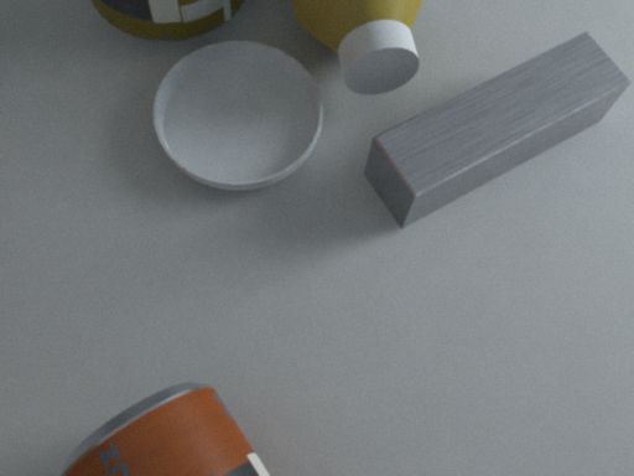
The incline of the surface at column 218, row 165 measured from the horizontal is 0°.
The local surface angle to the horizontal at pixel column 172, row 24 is 90°.
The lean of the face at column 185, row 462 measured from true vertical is 70°.
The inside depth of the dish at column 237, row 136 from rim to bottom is 0.008 m.
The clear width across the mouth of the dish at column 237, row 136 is 0.067 m.
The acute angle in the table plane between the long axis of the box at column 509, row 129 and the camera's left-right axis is 31°.
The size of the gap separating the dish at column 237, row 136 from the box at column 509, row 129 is 0.022 m.
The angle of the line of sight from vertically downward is 23°.
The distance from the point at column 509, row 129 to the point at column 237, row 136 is 0.109 m.
